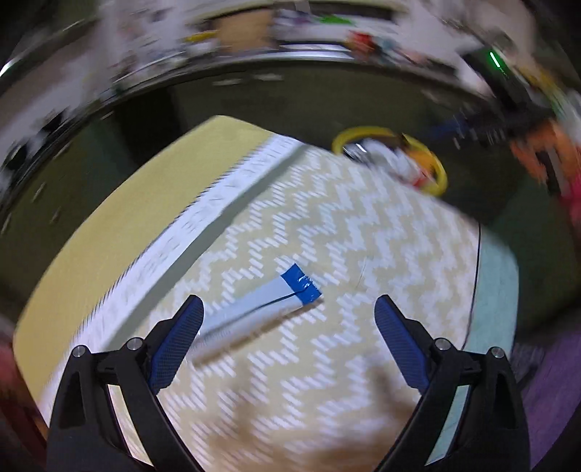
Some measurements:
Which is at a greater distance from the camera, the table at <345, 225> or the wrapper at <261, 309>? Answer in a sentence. For the table at <345, 225> versus the wrapper at <261, 309>, the deeper object is the table.
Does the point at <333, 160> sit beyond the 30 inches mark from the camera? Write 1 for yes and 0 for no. 0
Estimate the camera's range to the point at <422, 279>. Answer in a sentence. The distance between the lens and the point at <422, 279> is 7.5 inches.
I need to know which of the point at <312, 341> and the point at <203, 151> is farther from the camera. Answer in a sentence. Of the point at <312, 341> and the point at <203, 151>, the one farther from the camera is the point at <203, 151>.
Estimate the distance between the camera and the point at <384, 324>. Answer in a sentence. The point at <384, 324> has a depth from the camera of 3.9 inches.
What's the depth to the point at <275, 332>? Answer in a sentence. The camera's distance to the point at <275, 332> comes out to 6.9 inches.
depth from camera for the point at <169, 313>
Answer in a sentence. Measured from the camera, the point at <169, 313> is 7.4 inches away.
